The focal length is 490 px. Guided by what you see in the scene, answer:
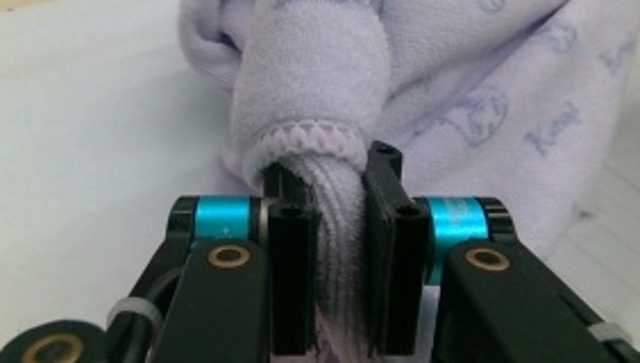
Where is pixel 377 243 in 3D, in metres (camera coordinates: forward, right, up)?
(0.083, 0.009, -0.010)

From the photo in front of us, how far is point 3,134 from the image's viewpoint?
204mm

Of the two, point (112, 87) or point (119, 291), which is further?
point (112, 87)

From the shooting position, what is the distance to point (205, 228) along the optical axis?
0.081 meters

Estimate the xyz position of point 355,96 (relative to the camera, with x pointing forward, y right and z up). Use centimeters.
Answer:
(9.8, 0.7, 1.7)

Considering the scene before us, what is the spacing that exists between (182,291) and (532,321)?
4.3cm

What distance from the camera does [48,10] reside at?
27.3cm

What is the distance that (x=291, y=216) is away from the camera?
7.8cm

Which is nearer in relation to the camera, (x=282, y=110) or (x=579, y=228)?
(x=282, y=110)

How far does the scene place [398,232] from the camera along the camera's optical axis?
7.6 cm

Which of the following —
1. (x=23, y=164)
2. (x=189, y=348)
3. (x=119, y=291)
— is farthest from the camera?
(x=23, y=164)

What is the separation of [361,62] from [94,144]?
0.153 metres

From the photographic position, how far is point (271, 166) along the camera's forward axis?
0.304 ft

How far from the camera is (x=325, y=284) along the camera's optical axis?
9.2 cm

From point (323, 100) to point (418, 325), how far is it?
0.142 ft

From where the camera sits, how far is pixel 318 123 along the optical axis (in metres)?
0.092

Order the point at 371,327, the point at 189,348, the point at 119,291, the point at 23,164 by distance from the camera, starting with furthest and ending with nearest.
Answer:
the point at 23,164 > the point at 119,291 > the point at 371,327 > the point at 189,348

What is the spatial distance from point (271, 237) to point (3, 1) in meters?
0.313

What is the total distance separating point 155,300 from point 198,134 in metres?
0.164

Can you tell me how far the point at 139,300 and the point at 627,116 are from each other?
0.993 feet

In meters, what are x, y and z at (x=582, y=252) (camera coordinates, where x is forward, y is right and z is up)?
(0.214, 0.108, -0.029)

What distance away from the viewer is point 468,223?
0.082 m

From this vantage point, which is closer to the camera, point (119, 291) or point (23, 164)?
point (119, 291)
